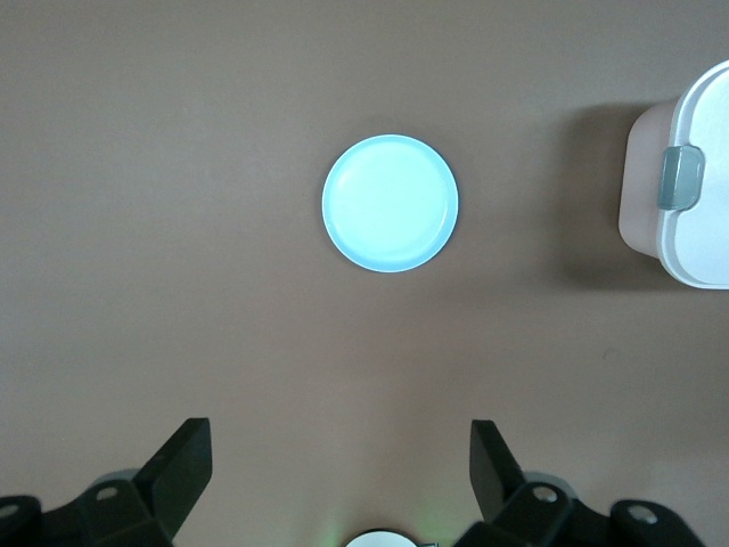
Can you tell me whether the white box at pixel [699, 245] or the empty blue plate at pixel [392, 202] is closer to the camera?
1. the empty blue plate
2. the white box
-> 2.
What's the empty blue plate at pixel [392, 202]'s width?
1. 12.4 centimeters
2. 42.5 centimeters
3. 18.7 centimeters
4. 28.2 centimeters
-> 3.
